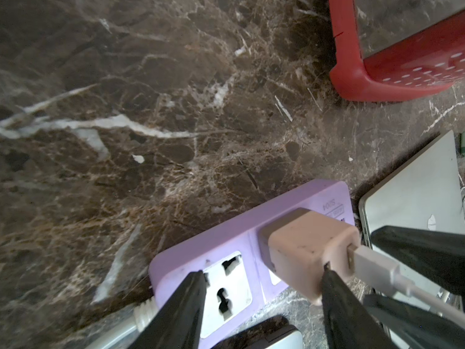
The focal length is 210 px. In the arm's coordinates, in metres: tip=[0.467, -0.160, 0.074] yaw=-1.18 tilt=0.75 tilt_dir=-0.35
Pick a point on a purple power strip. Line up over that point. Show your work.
Purple power strip: pixel (224, 246)
Where the gripper would land: (233, 259)
Offset right in the image ≈ -0.005 m
Offset up in the image ≈ 0.009 m
Image right, in the arm's axes = (cos(yaw), sin(yaw)) = (cos(-1.18), sin(-1.18)) = (0.381, -0.925)
Image up, in the arm's axes = (-sin(yaw), cos(yaw)) = (0.925, 0.381)
Move = offset right * image right + offset up * image up = -0.005 * (0.381, -0.925) + 0.009 * (0.925, 0.381) = (0.006, 0.008) m
Target = tip + move = (0.467, -0.160) + (0.006, 0.008) = (0.473, -0.152) m
Distance to move = sqrt(0.006^2 + 0.008^2) = 0.010 m
Lined up already (within 0.02 m)? 0.010 < 0.02, so yes
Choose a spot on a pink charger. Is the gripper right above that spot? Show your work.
Pink charger: pixel (306, 252)
Where the gripper would land: (233, 259)
Offset right in the image ≈ 0.021 m
Offset up in the image ≈ 0.012 m
Image right, in the arm's axes = (cos(yaw), sin(yaw)) = (cos(-1.18), sin(-1.18)) = (0.381, -0.925)
Image up, in the arm's axes = (-sin(yaw), cos(yaw)) = (0.925, 0.381)
Move = offset right * image right + offset up * image up = 0.021 * (0.381, -0.925) + 0.012 * (0.925, 0.381) = (0.019, -0.015) m
Target = tip + move = (0.467, -0.160) + (0.019, -0.015) = (0.486, -0.175) m
Distance to move = sqrt(0.019^2 + (-0.015)^2) = 0.024 m
Lined up (within 0.02 m)? 0.024 >= 0.02, so no
